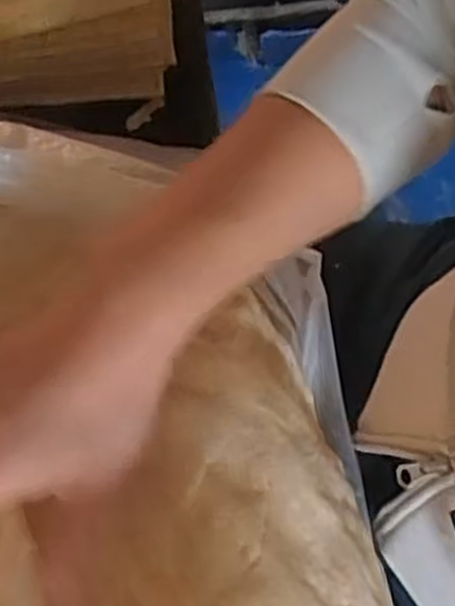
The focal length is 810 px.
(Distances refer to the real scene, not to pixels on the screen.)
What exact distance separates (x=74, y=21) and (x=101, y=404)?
0.860 feet

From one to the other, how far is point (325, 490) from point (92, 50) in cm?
29.8

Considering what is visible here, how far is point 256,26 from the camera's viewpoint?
1.59m

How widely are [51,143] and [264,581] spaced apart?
0.24m

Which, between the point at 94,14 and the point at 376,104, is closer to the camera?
the point at 376,104

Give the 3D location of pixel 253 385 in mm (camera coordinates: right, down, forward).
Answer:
(12, 41, 408)

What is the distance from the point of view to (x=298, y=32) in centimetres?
160.5

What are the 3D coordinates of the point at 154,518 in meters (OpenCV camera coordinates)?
(-0.033, 0.097, 0.367)

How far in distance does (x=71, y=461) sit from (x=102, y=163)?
0.538 feet

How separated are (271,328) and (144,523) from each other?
125 mm

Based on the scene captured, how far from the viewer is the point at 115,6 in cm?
47.4

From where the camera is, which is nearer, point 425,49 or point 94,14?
point 425,49

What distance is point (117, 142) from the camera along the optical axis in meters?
0.45

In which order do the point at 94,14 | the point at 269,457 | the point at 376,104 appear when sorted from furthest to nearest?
1. the point at 94,14
2. the point at 269,457
3. the point at 376,104

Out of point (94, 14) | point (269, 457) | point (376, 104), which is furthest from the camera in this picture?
point (94, 14)

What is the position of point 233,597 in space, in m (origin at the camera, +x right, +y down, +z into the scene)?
(0.002, 0.130, 0.364)

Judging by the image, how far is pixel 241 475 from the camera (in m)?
0.39

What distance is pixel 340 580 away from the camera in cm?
38.7

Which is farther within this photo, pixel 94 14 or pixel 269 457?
pixel 94 14

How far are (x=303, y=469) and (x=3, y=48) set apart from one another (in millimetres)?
307

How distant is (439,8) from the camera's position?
14.17 inches

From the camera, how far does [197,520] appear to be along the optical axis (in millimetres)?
374

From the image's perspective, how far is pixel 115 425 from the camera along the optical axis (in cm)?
32.9
